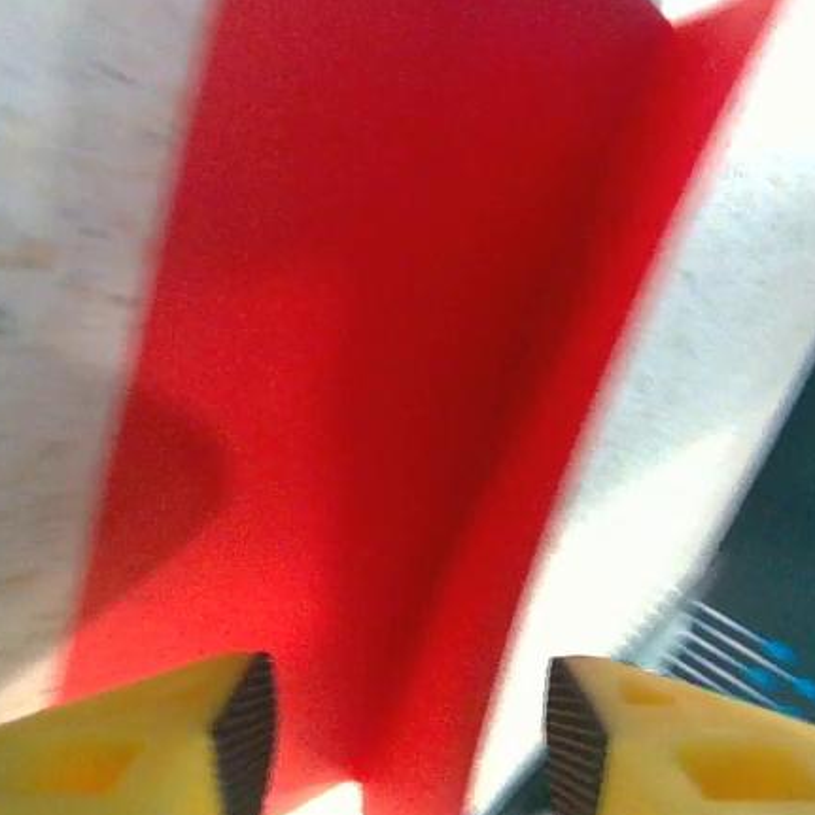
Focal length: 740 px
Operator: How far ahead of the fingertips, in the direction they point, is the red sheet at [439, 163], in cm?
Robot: 5
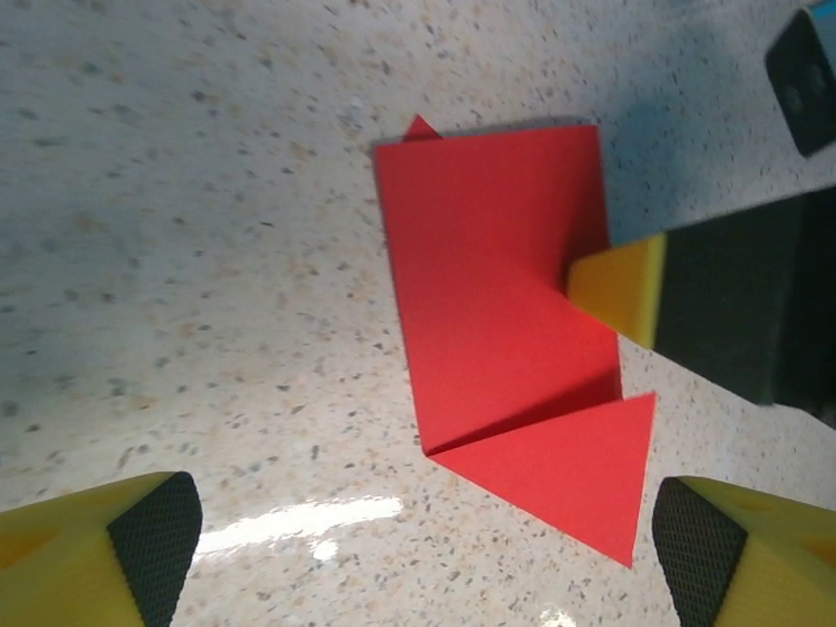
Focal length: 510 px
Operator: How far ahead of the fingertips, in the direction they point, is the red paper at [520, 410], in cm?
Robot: 9
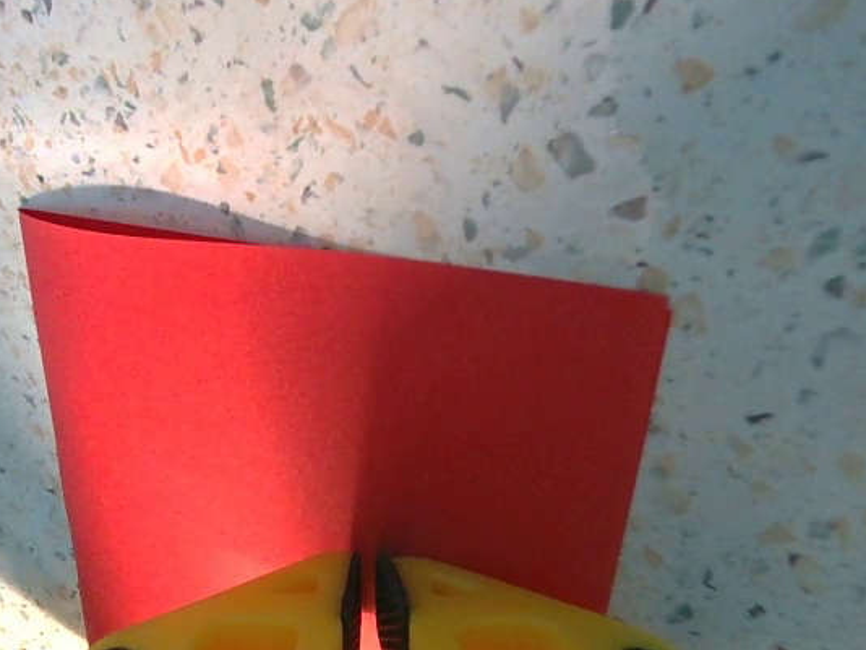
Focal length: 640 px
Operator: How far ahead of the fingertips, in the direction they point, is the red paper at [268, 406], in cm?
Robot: 1
